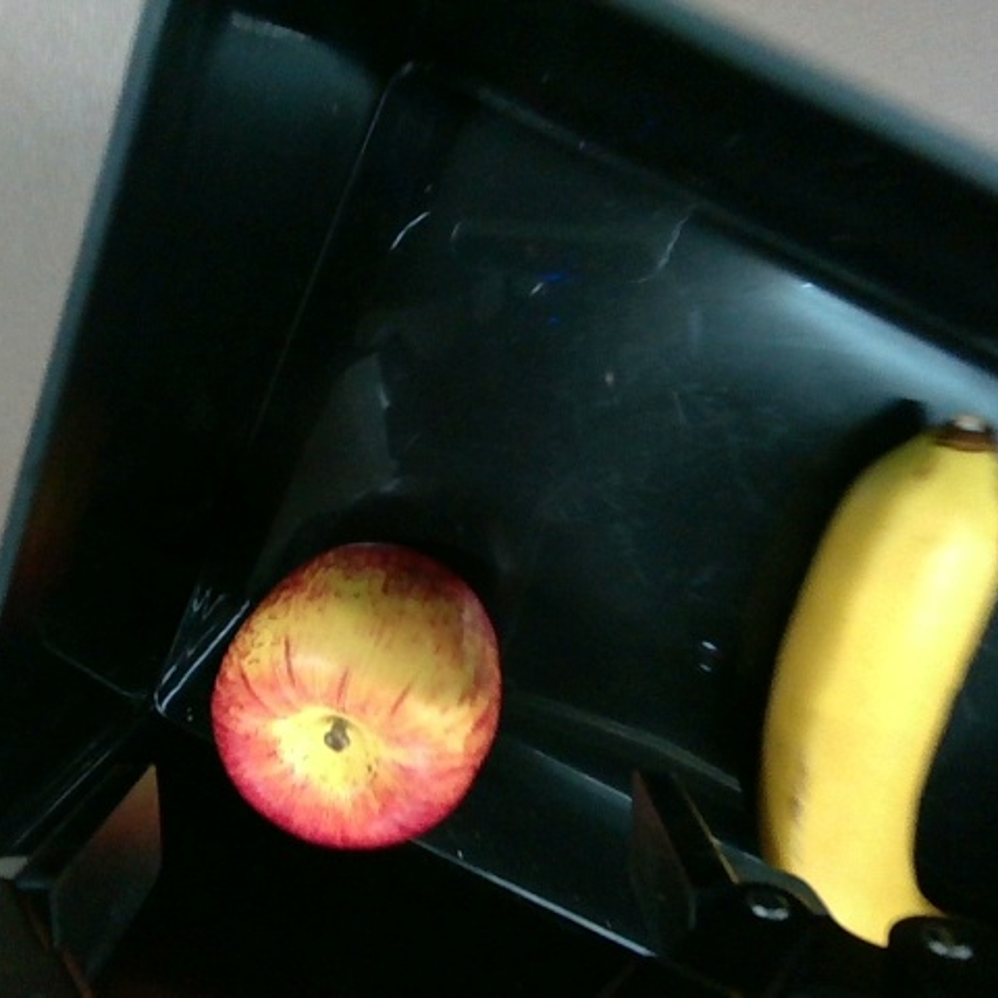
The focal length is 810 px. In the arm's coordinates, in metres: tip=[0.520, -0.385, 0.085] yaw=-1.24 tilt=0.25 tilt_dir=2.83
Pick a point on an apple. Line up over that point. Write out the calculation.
Apple: pixel (358, 691)
Where the gripper would land: (416, 745)
Error right in the picture ≈ -0.012 m
Error up in the picture ≈ 0.014 m
Picture right, in the arm's axes = (cos(yaw), sin(yaw)) = (cos(-1.24), sin(-1.24)) = (0.325, -0.946)
Picture up, in the arm's axes = (-sin(yaw), cos(yaw)) = (0.946, 0.325)
Move = error right × picture right + error up × picture up = -0.012 × (0.325, -0.946) + 0.014 × (0.946, 0.325) = (0.009, 0.016) m
New position = tip + move = (0.520, -0.385) + (0.009, 0.016) = (0.529, -0.369) m
Length of the move = √(0.009² + 0.016²) = 0.018 m
Already lined up (within 0.02 m)? 0.018 < 0.02, so yes
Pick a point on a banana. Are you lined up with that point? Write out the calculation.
Banana: pixel (899, 597)
Where the gripper would land: (416, 745)
Error right in the picture ≈ 0.111 m
Error up in the picture ≈ 0.031 m
Picture right, in the arm's axes = (cos(yaw), sin(yaw)) = (cos(-1.24), sin(-1.24)) = (0.325, -0.946)
Picture up, in the arm's axes = (-sin(yaw), cos(yaw)) = (0.946, 0.325)
Move = error right × picture right + error up × picture up = 0.111 × (0.325, -0.946) + 0.031 × (0.946, 0.325) = (0.065, -0.095) m
New position = tip + move = (0.520, -0.385) + (0.065, -0.095) = (0.585, -0.480) m
Length of the move = √(0.065² + (-0.095)²) = 0.115 m
Lined up (within 0.02 m)? 0.115 ≥ 0.02, so no
